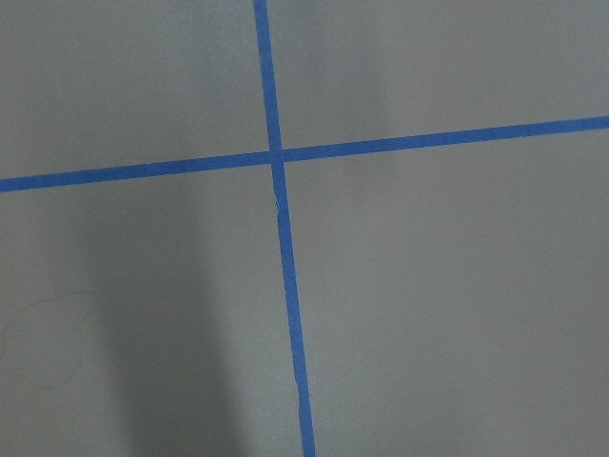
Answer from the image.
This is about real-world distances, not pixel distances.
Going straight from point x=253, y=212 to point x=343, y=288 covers 95 millimetres.
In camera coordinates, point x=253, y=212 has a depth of 351 millimetres.
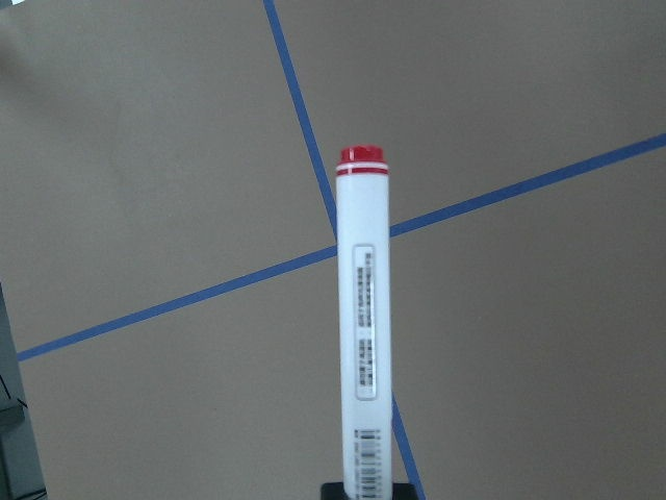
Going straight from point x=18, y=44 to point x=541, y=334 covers 647 millimetres.
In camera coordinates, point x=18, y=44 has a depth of 560 millimetres.
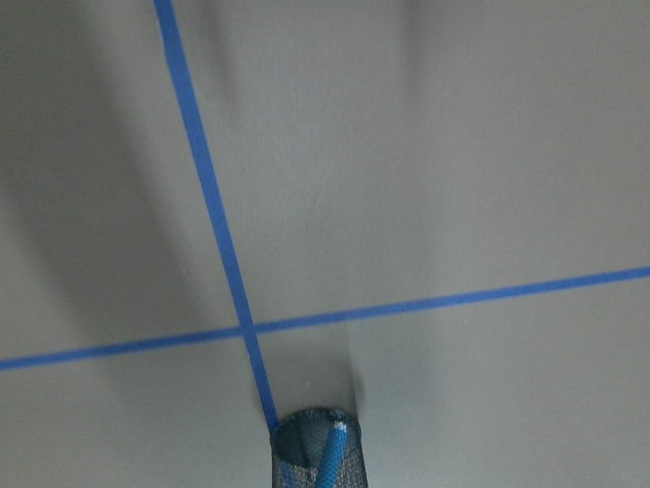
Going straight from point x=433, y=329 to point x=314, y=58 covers 224 millimetres.
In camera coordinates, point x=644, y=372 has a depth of 418 millimetres.
